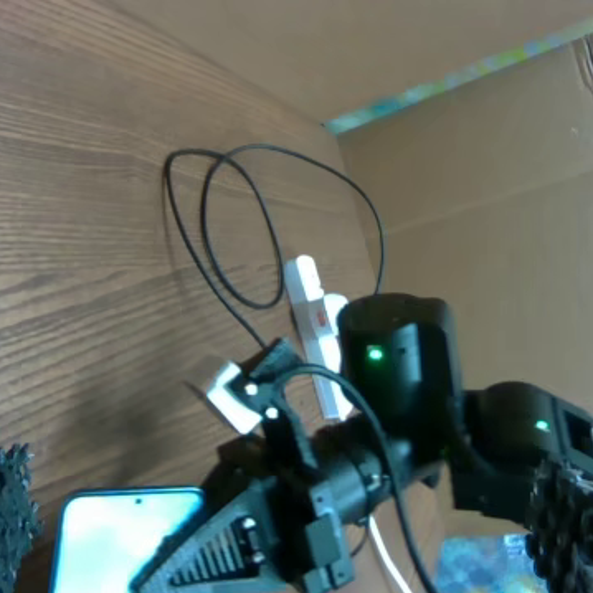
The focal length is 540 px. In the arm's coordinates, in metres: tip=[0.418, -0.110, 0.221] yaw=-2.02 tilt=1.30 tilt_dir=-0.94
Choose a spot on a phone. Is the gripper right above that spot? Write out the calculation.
Phone: at (118, 521)
Going straight down, the gripper lands: left of the image
Offset right in the image ≈ 0.124 m
Offset up in the image ≈ 0.026 m
Image right, in the arm's axes = (cos(yaw), sin(yaw)) = (cos(-2.02), sin(-2.02)) = (-0.434, -0.901)
Image up, in the arm's axes = (-sin(yaw), cos(yaw)) = (0.901, -0.434)
Move = offset right × image right + offset up × image up = 0.124 × (-0.434, -0.901) + 0.026 × (0.901, -0.434) = (-0.030, -0.123) m
Target = tip + move = (0.418, -0.110) + (-0.030, -0.123) = (0.388, -0.233) m
Length of the move = √((-0.030)² + (-0.123)²) = 0.127 m
Lined up (within 0.02 m)? 0.127 ≥ 0.02, so no
